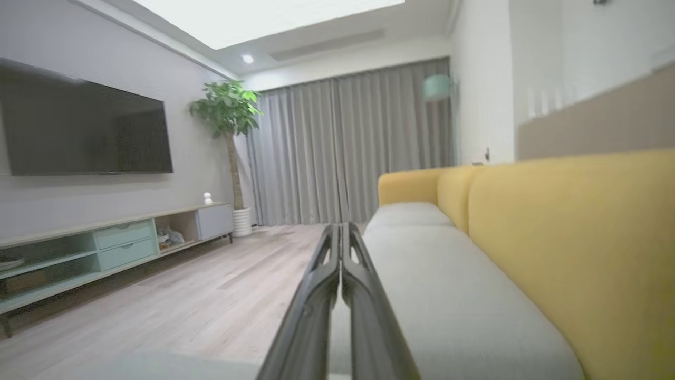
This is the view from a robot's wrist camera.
**Is the surface at 411,117 out past 200 centimetres from the camera?**
Yes.

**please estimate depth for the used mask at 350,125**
I don't see a used mask.

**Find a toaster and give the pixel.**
No toaster in view, so I can't say.

**The low TV cabinet at 105,237 is how far from the camera?**
176 centimetres.

